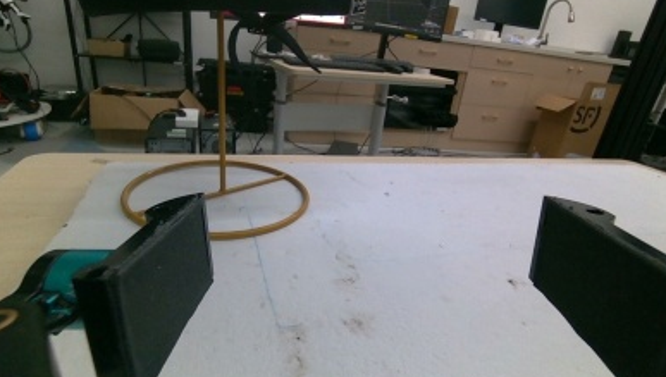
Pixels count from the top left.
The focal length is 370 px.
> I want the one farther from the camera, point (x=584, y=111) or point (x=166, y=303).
point (x=584, y=111)
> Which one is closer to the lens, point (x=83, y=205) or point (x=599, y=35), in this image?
point (x=83, y=205)
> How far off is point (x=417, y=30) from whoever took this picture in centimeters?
188
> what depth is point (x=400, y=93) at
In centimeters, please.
253
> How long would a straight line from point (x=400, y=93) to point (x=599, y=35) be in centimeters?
183
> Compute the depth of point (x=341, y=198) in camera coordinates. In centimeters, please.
38
